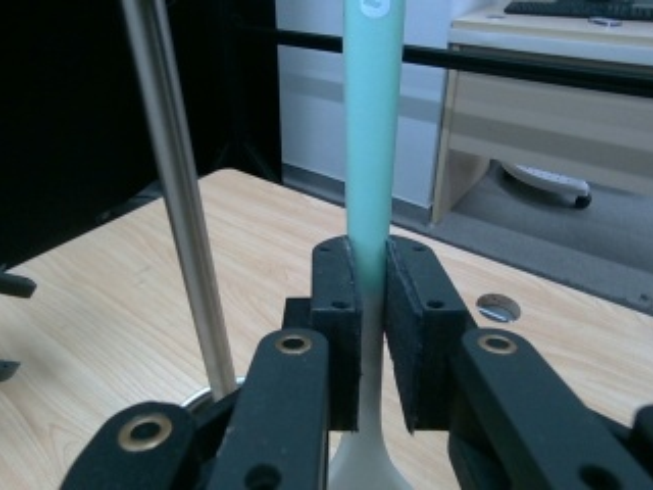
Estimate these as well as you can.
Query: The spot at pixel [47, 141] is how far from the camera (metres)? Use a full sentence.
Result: The estimated depth of the spot at pixel [47, 141] from the camera is 1.43 m.
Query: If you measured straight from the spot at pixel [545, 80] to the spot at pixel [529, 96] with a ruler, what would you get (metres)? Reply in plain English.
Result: Straight-line distance, the spot at pixel [545, 80] to the spot at pixel [529, 96]: 0.31 m.
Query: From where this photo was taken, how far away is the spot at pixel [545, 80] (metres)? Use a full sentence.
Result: Measured from the camera, the spot at pixel [545, 80] is 1.06 m away.
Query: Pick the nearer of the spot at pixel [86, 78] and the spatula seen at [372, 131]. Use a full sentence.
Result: Weighing the spot at pixel [86, 78] against the spatula seen at [372, 131] for camera distance, the nearer is the spatula seen at [372, 131].
